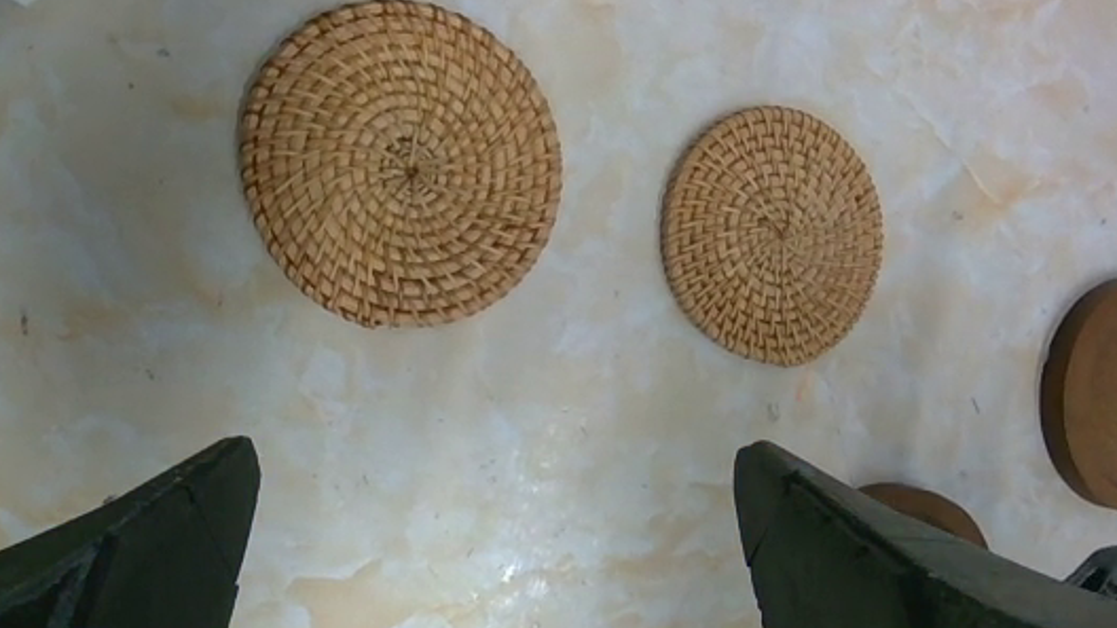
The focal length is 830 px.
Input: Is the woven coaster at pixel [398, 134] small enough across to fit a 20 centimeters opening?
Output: Yes
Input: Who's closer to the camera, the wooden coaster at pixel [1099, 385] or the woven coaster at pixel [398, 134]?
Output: The woven coaster
